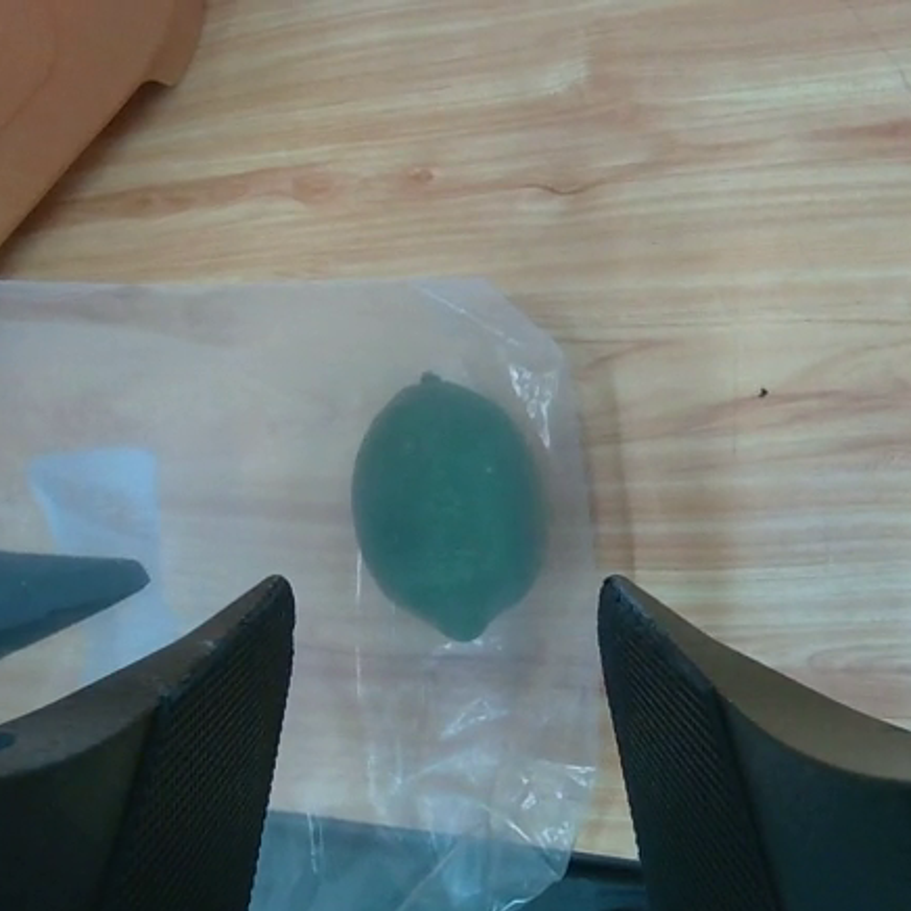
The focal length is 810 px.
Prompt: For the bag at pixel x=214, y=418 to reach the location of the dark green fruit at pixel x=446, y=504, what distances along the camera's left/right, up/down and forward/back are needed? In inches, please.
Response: 4.0 inches to the right, then 1.4 inches down, then 2.6 inches back

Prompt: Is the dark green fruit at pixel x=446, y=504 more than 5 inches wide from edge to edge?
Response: No

